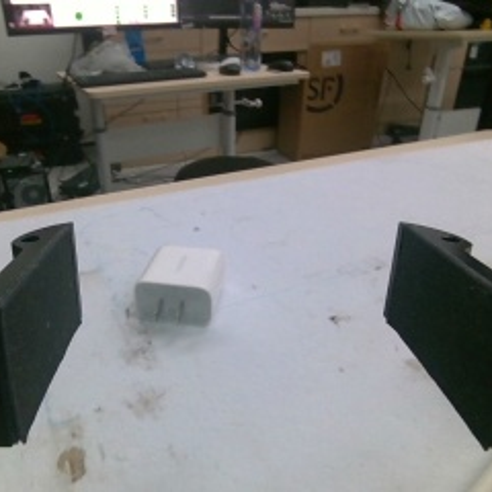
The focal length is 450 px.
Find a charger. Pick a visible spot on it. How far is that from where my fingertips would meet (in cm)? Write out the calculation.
Where the fingertips would meet: pixel (232, 275), depth ≈ 11.4 cm
Charger: pixel (179, 283), depth ≈ 25.9 cm
Ahead = object depth - fingertip depth = 25.9 - 11.4 = 14.5 cm
Right of the fingertips ≈ -1.9 cm
Down from the fingertips ≈ 1.5 cm
Distance = sqrt(ahead^2 + right^2 + down^2) = sqrt(14.5^2 + (-1.9)^2 + 1.5^2) = 14.7 cm
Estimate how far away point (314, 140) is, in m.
2.611
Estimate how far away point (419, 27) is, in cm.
206.8
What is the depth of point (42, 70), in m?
2.783
